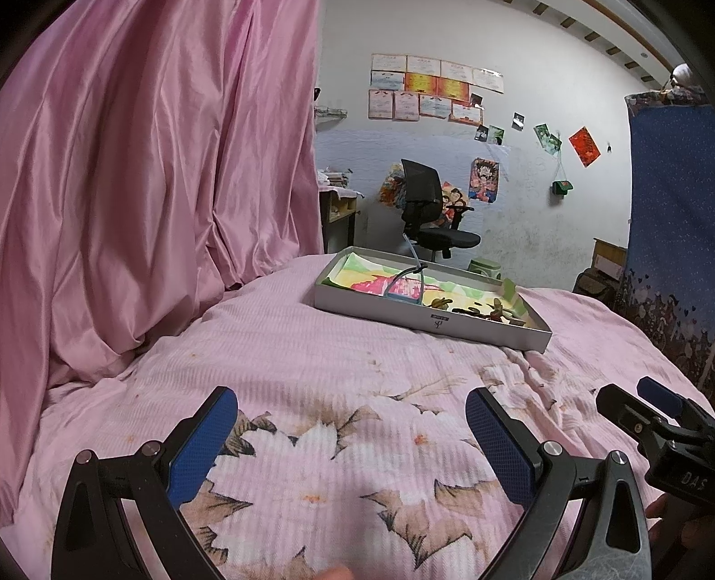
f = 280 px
The distance from the camera to the spot at (286, 147) is 104.4 centimeters.
The camera depth at the spot at (322, 124) is 202.1 centimeters.
The estimated distance from the spot at (160, 267) to the spot at (524, 175) is 253.9 centimeters.
